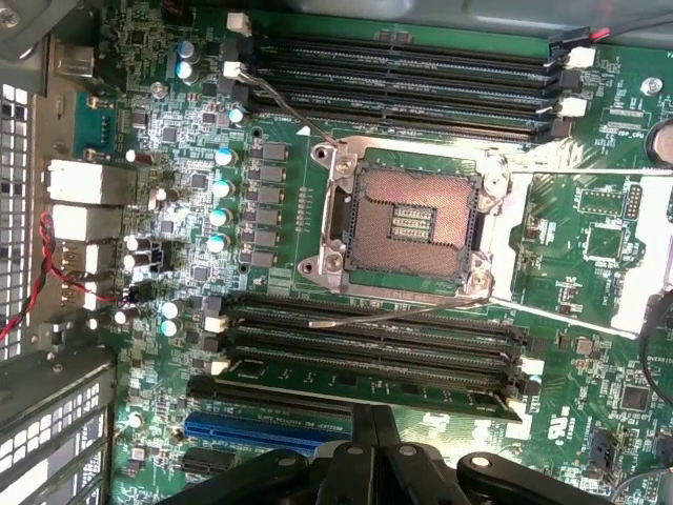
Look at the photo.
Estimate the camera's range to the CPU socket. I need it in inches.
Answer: 7.9 in
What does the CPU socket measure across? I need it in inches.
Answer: 2.3 in
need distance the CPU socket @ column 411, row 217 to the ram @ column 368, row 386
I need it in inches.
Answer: 3.3 in
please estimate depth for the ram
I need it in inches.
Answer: 7.7 in
